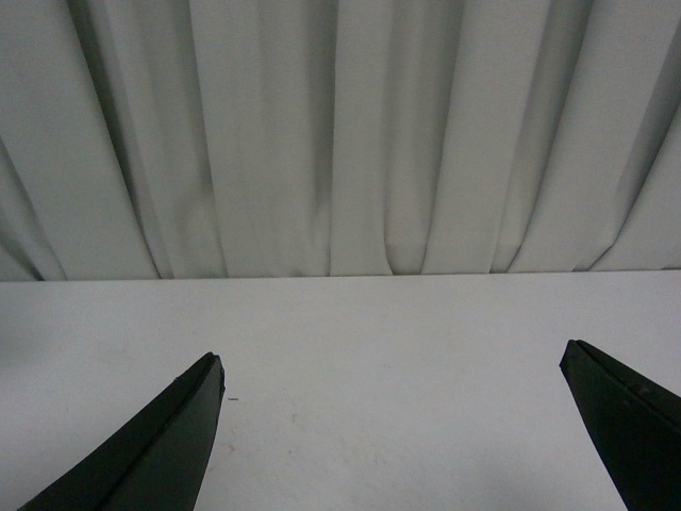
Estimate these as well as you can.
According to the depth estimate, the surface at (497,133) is 44.9 cm from the camera.
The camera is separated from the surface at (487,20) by 38.7 cm.
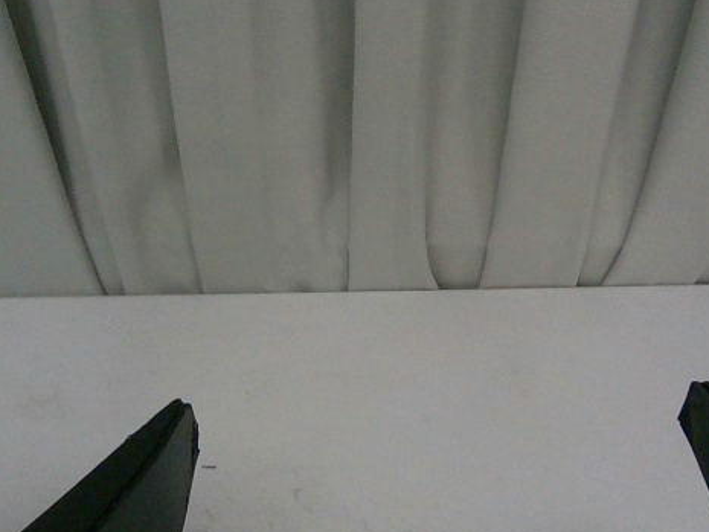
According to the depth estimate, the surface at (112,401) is 47.0 cm from the camera.
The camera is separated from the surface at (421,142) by 47.9 cm.
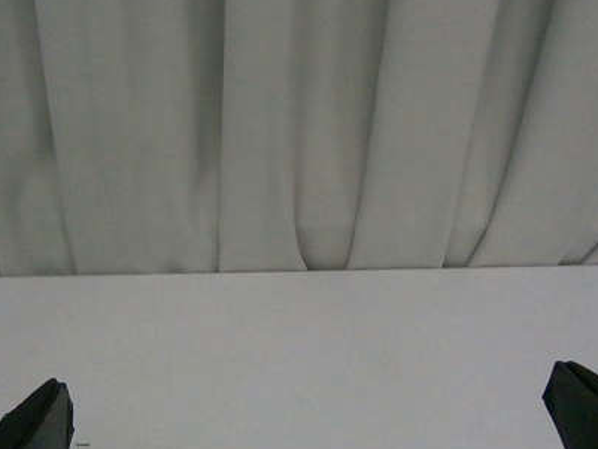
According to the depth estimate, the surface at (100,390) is 43.7 cm from the camera.
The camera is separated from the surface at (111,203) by 51.3 cm.
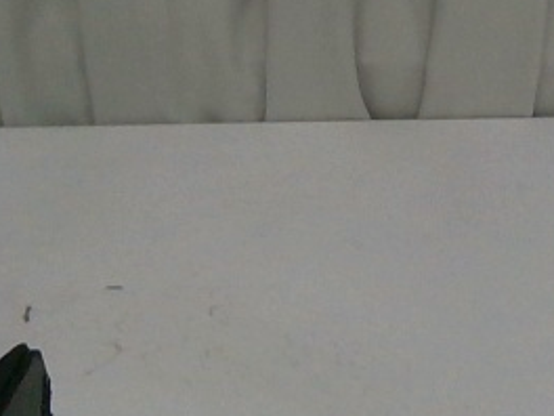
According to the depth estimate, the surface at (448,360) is 45.9 cm from the camera.
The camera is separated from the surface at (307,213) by 59.3 cm.
